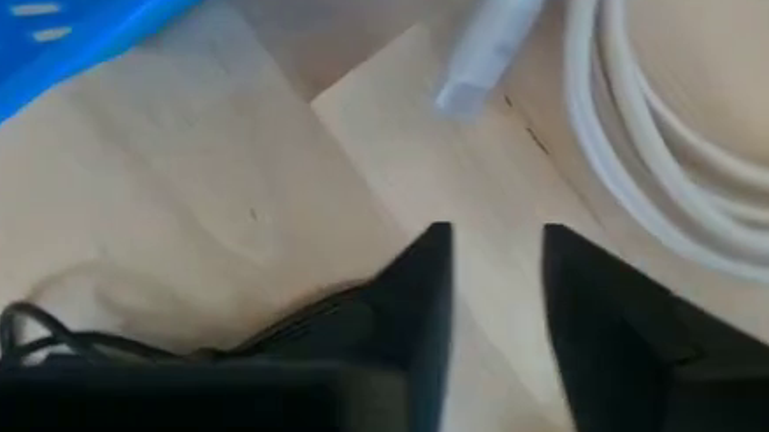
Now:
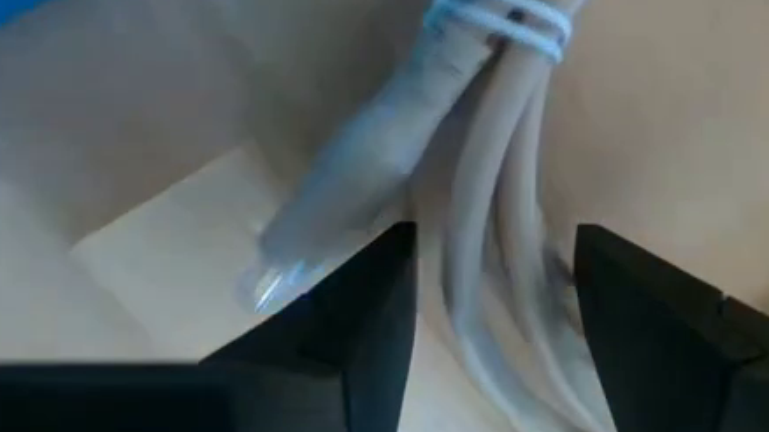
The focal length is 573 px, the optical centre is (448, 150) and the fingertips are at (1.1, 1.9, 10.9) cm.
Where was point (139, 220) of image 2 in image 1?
[354, 82]
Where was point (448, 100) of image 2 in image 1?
out of view
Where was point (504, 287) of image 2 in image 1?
[611, 104]
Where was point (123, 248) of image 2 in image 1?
[343, 104]
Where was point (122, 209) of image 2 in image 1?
[343, 71]
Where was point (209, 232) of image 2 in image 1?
[398, 90]
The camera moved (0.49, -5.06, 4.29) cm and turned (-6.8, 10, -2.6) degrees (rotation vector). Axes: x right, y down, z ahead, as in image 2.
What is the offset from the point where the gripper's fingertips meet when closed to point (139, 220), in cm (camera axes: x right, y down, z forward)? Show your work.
Match in image 1: (354, 82)
Lens distortion: small
With the camera's turn undone = (354, 82) rotated by (6.8, -10, 2.6) degrees = (249, 0)
Parallax in y = 0 − 220 = -220 px
Pixels from centre = 0 − 150 = -150 px
Depth = (focal length × move down − pixels from centre × move ahead) ÷ parallax = (573 × (-5.06) − (-150) × 4.29) ÷ (-220) = (-2899.38 − (-643.5)) ÷ (-220) = -2255.88 ÷ (-220) = 10.3 cm
Right of the camera = (x − centre x) × depth ÷ focal length = (139 − 448) × 10.3 ÷ 573 = -5.6 cm
Down from the camera = (y − centre y) × depth ÷ focal length = (220 − 150) × 10.3 ÷ 573 = 1.3 cm
From the fingertips = (right, down, depth) − fingertips = (-5.6, 1.3, 10.3) − (1.1, 1.9, 10.9) = (-6.7, -0.6, -0.6) cm
Between the fingers? no
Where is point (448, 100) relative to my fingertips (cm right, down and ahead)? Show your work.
Match in image 1: out of view, so can't triangulate
Estimated depth ≈ 8.9 cm
Right of the camera = (x − centre x) × depth ÷ focal length = (448 − 448) × 8.9 ÷ 573 = 0.0 cm
Down from the camera = (y − centre y) × depth ÷ focal length = (100 − 150) × 8.9 ÷ 573 = -0.8 cm
From the fingertips = (right, down, depth) − fingertips = (0.0, -0.8, 8.9) − (1.1, 1.9, 10.9) = (-1.1, -2.7, -2.0) cm
Between the fingers? no
